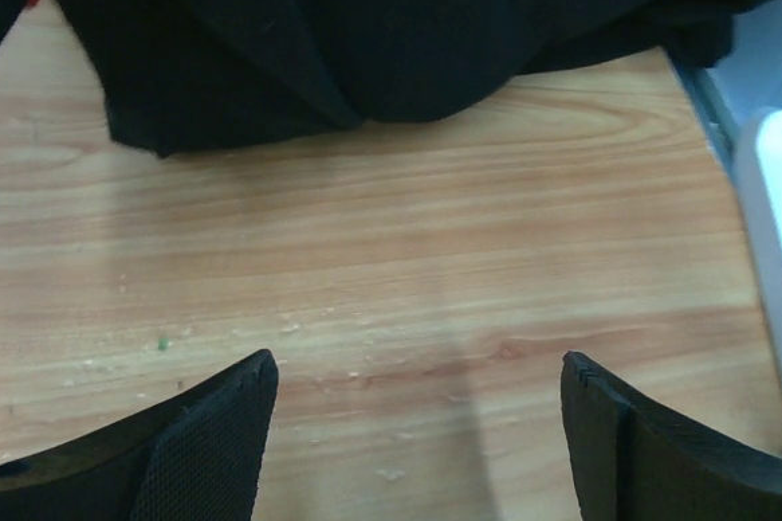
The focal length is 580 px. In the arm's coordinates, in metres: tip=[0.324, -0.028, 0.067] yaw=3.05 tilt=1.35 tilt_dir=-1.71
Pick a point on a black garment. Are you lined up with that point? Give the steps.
Black garment: pixel (319, 74)
Spot straight below the gripper: (386, 425)
Error right in the image ≈ -0.034 m
Error up in the image ≈ 0.071 m
Image right, in the arm's axes = (cos(yaw), sin(yaw)) = (cos(3.05), sin(3.05)) = (-0.996, 0.091)
Image up, in the arm's axes = (-sin(yaw), cos(yaw)) = (-0.091, -0.996)
Move = error right × image right + error up × image up = -0.034 × (-0.996, 0.091) + 0.071 × (-0.091, -0.996) = (0.027, -0.074) m
Target = tip + move = (0.324, -0.028) + (0.027, -0.074) = (0.351, -0.102) m
Length of the move = √(0.027² + (-0.074)²) = 0.079 m
Lined up (within 0.02 m)? 0.079 ≥ 0.02, so no
